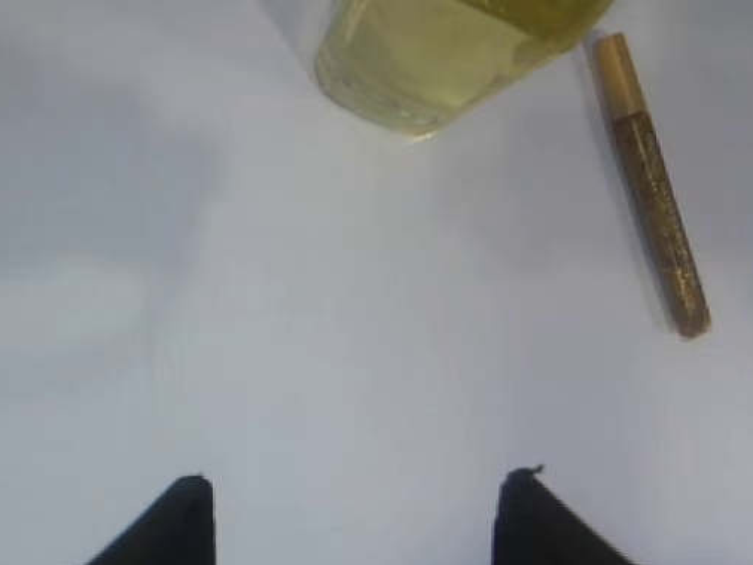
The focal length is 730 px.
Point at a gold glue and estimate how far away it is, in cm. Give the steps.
Pixel: (654, 185)
Opposite edges: (604, 37), (696, 337)
Size in the image = √((696 - 604)² + (337 - 37)²) = 314 px
Physical size ≈ 13.0 cm
Depth = focal length · physical size / size in the image = 730 · 13.0 / 314 = 30.2 cm
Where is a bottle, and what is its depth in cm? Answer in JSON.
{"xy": [439, 51], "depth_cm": 19.3}
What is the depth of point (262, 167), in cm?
28.1
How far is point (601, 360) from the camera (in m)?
0.315
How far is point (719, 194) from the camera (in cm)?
31.8
